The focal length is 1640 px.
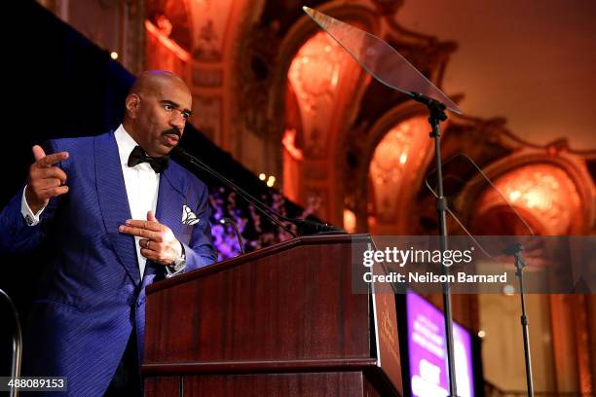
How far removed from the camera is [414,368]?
13117mm

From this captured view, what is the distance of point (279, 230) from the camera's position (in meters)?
14.8

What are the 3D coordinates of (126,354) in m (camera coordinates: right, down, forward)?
(-0.48, 0.43, 4.54)

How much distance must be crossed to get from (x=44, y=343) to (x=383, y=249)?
100 cm

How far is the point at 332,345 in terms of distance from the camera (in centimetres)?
376

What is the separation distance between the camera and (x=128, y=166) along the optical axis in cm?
509

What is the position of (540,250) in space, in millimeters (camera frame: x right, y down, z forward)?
(2798, 602, 18953)

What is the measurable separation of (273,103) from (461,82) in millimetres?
8643

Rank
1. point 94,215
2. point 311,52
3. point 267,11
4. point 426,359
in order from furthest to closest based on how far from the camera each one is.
1. point 311,52
2. point 267,11
3. point 426,359
4. point 94,215

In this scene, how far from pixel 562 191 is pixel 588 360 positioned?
3387 mm

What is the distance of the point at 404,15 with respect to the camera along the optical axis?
2355 cm

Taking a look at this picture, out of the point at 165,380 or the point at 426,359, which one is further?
the point at 426,359

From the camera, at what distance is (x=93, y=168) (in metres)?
4.88

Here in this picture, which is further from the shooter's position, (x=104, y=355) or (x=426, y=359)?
(x=426, y=359)

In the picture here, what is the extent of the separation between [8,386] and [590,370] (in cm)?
2858

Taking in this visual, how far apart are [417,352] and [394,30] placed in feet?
36.2

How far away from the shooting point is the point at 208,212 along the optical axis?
555cm

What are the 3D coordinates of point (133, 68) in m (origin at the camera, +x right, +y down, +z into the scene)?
(-1.30, -1.03, 13.02)

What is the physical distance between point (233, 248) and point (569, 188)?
20606mm

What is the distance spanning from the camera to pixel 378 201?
29719mm

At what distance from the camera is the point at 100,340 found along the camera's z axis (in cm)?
439

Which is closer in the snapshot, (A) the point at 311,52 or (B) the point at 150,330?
(B) the point at 150,330

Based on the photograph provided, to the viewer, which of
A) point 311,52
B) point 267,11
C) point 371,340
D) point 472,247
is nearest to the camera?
point 371,340
